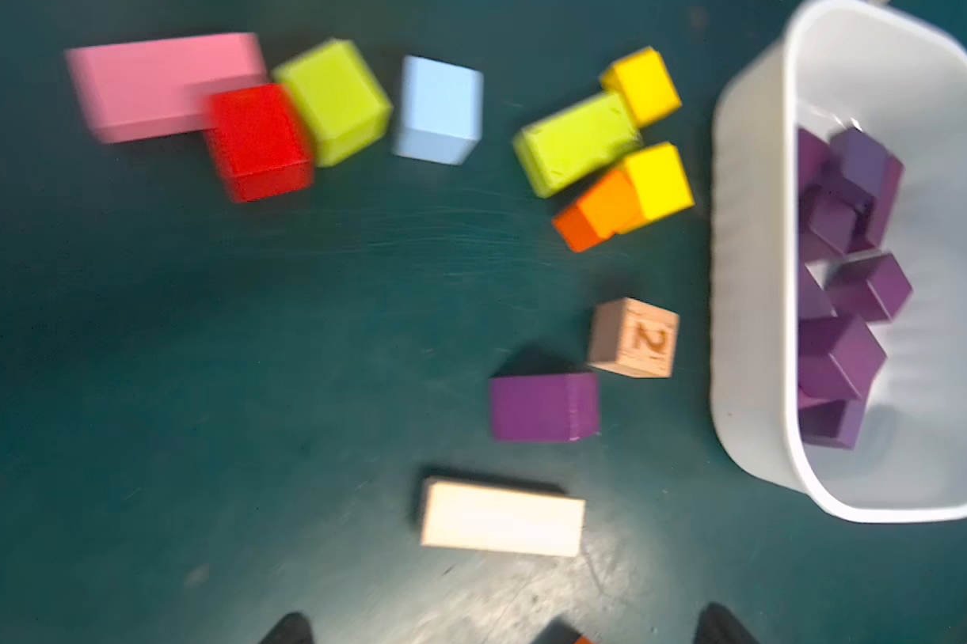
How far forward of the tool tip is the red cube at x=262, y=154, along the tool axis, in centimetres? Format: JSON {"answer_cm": 13.9}
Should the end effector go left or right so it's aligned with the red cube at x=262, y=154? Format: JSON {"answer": "left"}
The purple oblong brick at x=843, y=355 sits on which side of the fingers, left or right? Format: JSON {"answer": "right"}
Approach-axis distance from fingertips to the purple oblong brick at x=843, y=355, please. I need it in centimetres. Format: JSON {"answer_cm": 16.7}
